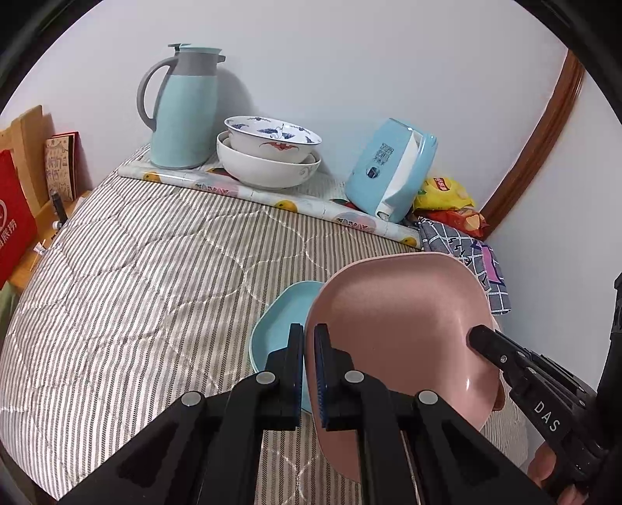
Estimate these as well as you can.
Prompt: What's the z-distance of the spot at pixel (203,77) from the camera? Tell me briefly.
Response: About 10.7 inches from the camera.

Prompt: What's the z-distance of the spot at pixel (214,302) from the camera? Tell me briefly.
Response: About 10.0 inches from the camera.

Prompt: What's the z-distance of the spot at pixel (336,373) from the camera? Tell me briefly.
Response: About 3.3 inches from the camera.

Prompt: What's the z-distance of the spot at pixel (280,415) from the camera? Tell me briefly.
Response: About 2.6 inches from the camera.

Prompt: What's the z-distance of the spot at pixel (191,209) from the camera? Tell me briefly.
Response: About 12.9 inches from the camera.

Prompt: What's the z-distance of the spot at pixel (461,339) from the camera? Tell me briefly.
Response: About 5.9 inches from the camera.

